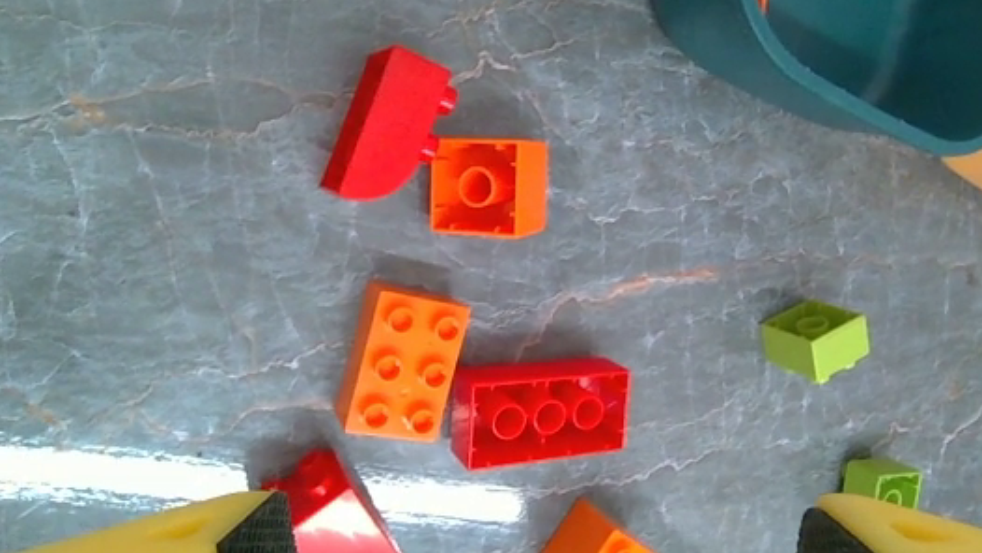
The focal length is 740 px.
Along the camera's axes, how far is it from the long red brick @ (540,411) to the orange brick @ (406,361) in each of left/right, up/down and forward/back?
Left: 1.7 inches; up: 0.9 inches; back: 1.2 inches.
Is the orange brick @ (406,361) thinner than 2 inches across? Reply YES or NO.
YES.
